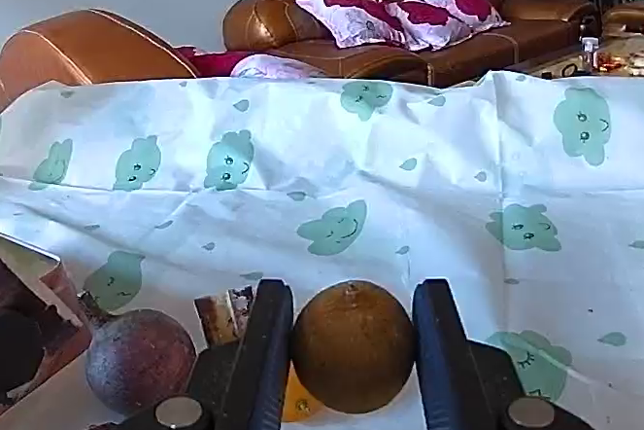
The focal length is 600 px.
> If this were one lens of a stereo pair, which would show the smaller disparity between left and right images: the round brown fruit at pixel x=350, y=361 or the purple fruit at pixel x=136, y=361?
the purple fruit
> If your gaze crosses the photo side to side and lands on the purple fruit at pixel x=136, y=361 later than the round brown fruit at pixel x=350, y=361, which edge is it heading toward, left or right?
left
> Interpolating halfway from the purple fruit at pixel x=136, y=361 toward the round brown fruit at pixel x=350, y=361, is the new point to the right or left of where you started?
right
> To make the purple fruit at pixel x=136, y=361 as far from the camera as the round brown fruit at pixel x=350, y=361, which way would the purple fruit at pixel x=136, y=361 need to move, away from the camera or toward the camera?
toward the camera
